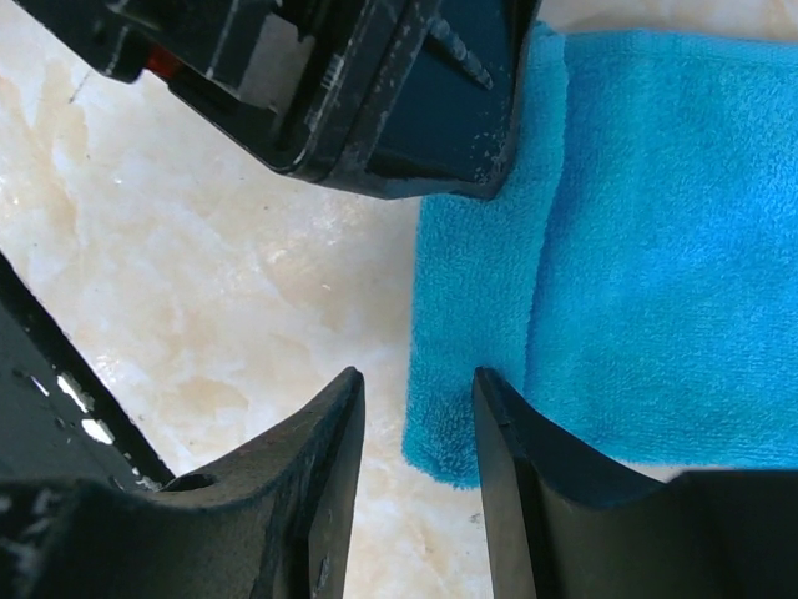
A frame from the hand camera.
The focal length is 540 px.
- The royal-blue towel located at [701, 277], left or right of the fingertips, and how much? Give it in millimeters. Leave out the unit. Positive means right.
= 80
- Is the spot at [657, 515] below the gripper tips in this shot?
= yes
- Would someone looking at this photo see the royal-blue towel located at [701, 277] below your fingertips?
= no
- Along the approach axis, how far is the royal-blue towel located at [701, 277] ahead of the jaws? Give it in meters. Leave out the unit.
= 0.024
